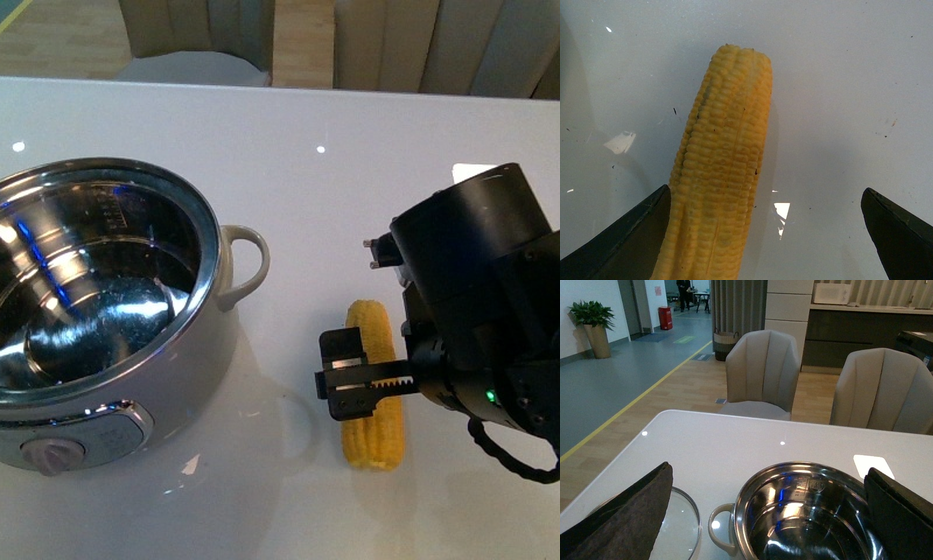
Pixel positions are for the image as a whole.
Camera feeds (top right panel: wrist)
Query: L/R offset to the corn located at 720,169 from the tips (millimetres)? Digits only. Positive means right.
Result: -21
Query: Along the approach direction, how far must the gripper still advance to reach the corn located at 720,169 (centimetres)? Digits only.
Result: 1.9
